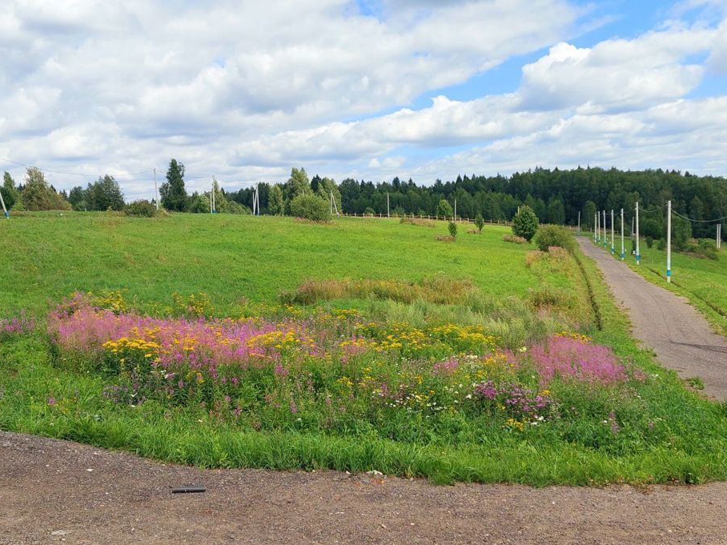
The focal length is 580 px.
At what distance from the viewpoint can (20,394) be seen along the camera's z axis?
10054 mm

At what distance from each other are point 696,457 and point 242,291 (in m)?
19.8

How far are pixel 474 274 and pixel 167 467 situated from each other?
3150cm

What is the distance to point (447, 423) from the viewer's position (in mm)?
9734

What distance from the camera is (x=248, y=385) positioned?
426 inches

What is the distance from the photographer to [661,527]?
6.25 meters

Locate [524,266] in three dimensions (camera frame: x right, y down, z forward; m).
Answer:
(12.68, -0.47, 46.34)

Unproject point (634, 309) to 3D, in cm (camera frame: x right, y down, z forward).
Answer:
(1471, 197, 3235)

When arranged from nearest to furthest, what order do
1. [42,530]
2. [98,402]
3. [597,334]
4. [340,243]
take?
[42,530]
[98,402]
[597,334]
[340,243]

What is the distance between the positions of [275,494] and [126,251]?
2986cm

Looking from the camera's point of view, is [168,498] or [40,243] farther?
[40,243]

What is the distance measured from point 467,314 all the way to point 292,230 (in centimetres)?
3255

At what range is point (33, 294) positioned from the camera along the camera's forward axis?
21.9 metres

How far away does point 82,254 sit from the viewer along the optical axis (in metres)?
31.6

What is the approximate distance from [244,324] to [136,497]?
9.99 metres

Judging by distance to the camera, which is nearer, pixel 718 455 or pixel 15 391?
pixel 718 455

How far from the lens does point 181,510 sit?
19.6 feet

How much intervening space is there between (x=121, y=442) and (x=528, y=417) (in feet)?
21.8

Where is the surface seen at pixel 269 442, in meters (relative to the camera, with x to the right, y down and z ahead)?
(-1.28, 2.29, 7.86)

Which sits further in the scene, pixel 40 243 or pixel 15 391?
pixel 40 243

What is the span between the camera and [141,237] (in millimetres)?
41235

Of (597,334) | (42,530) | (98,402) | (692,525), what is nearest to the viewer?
(42,530)

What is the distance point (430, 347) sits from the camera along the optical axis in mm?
15595
